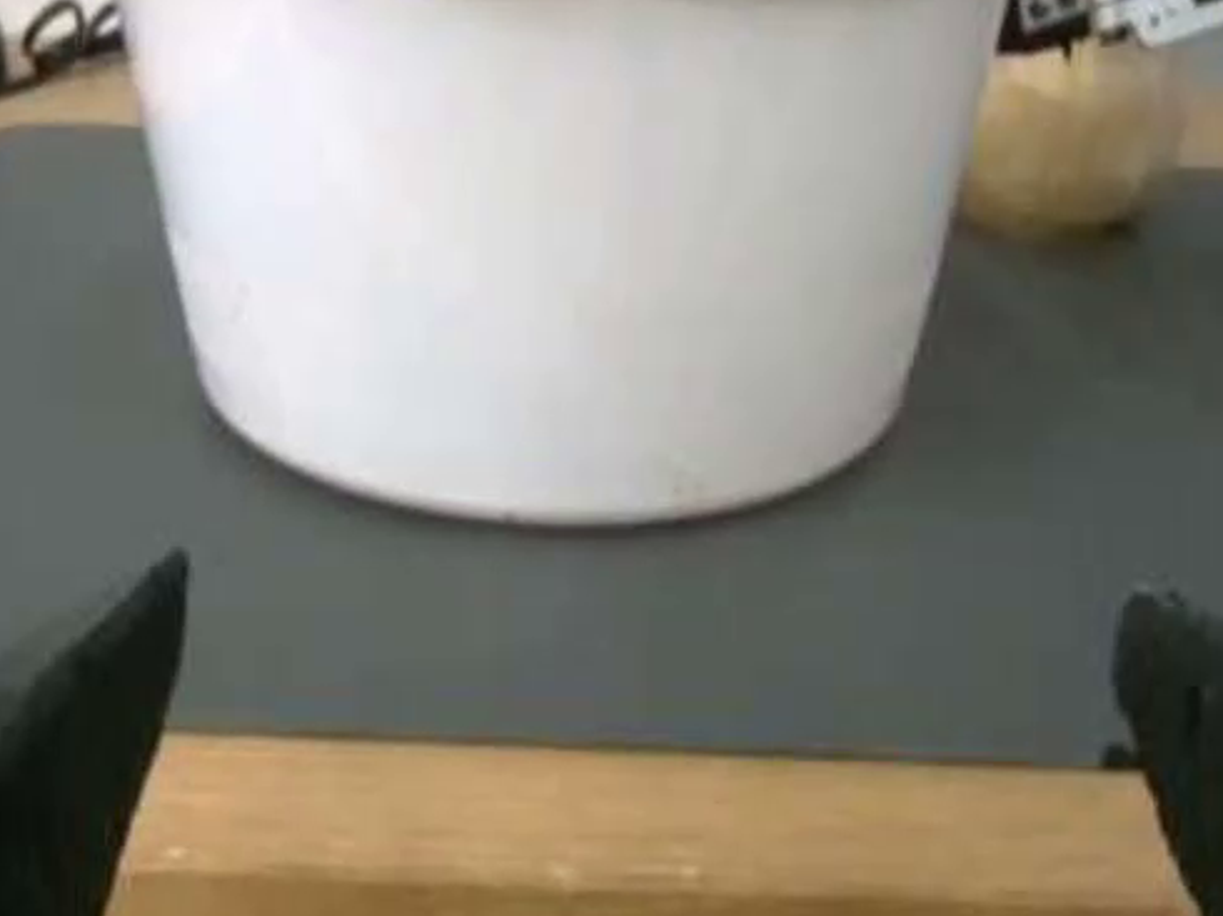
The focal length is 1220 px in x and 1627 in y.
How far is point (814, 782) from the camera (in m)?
0.220
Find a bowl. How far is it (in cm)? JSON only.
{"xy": [557, 180], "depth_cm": 23.5}
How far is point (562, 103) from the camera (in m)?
0.227
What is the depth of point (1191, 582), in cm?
27.3
